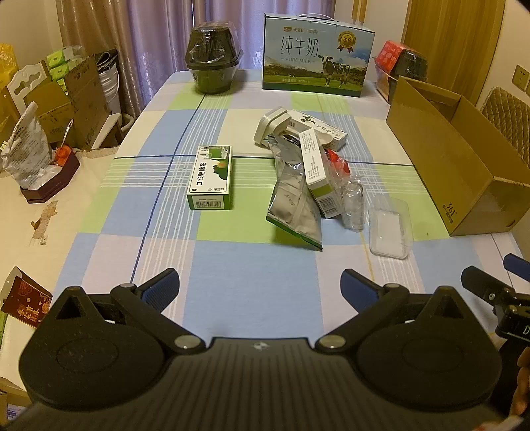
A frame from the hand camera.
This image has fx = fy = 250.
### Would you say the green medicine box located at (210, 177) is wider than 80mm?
no

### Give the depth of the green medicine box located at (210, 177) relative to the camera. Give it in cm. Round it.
About 33cm.

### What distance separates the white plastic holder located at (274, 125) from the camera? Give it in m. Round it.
About 0.38m.

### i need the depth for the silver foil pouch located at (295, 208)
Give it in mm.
Roughly 284mm.

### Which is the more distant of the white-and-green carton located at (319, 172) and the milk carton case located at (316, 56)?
The farther one is the milk carton case.

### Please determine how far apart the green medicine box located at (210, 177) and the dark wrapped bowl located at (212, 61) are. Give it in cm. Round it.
~33cm

